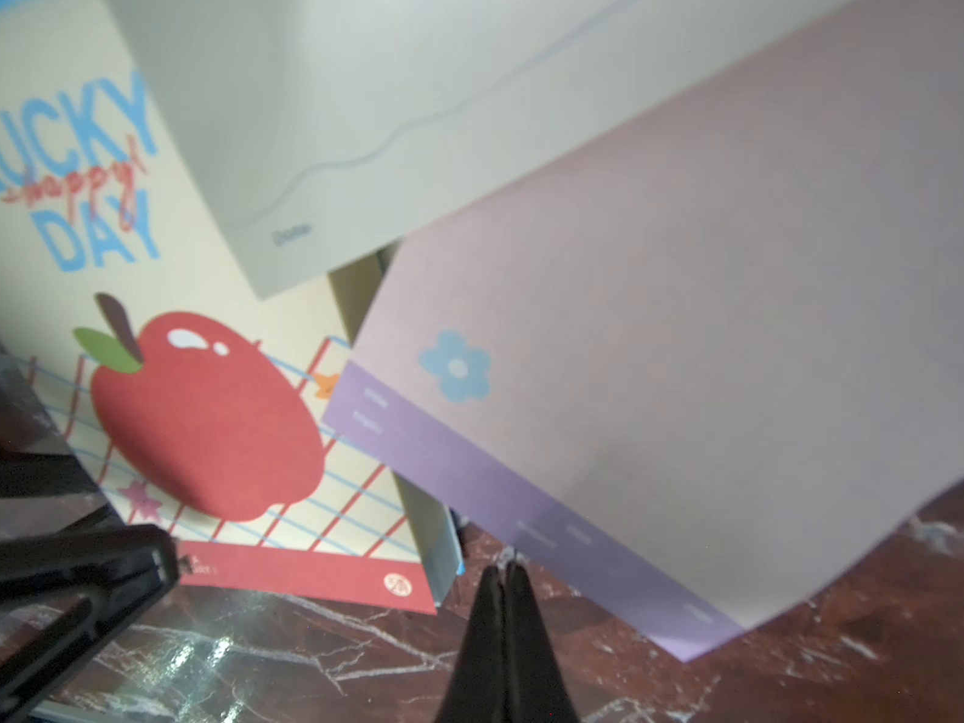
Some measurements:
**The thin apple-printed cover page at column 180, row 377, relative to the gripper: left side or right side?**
left

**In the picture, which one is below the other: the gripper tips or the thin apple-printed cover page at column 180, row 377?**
the gripper tips

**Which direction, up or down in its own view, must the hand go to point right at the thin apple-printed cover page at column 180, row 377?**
up

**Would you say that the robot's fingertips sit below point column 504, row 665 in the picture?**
no

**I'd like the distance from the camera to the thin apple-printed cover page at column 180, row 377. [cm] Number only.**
9.1

